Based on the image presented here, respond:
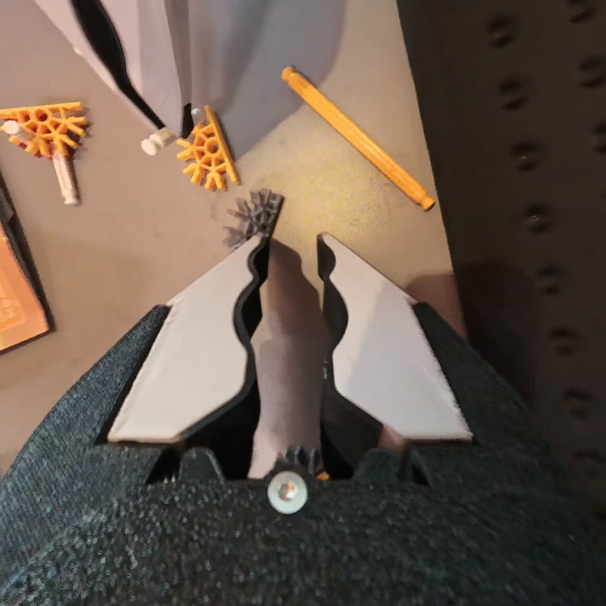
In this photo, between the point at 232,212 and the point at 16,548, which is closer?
the point at 16,548

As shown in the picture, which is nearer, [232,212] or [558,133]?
[558,133]

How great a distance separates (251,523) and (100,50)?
0.139 m

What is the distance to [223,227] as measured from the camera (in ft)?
0.538

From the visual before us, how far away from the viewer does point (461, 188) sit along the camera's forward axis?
12.7 cm

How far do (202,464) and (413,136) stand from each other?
0.141 metres

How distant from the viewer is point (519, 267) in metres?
0.122

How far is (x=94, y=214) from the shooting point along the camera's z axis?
7.03 inches

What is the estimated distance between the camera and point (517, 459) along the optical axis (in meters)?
0.063

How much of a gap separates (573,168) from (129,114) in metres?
0.194

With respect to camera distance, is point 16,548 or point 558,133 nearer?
point 16,548

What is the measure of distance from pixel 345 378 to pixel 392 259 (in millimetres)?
87

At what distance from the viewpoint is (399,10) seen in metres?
0.131

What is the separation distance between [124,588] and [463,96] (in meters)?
0.154

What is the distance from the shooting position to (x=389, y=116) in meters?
0.140

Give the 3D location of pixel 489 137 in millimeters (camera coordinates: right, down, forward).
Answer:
(66, -59, 117)

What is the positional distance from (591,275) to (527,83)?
0.068m

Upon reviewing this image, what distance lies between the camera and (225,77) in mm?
152

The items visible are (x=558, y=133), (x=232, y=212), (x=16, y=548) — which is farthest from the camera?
(x=232, y=212)

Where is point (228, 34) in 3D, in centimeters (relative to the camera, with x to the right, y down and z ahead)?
(-3.5, -12.6, 14.8)

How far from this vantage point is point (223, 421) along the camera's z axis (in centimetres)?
6.9

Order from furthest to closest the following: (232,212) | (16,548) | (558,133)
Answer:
(232,212) → (558,133) → (16,548)

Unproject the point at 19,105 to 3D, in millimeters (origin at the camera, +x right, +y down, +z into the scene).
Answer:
(-159, -112, 178)
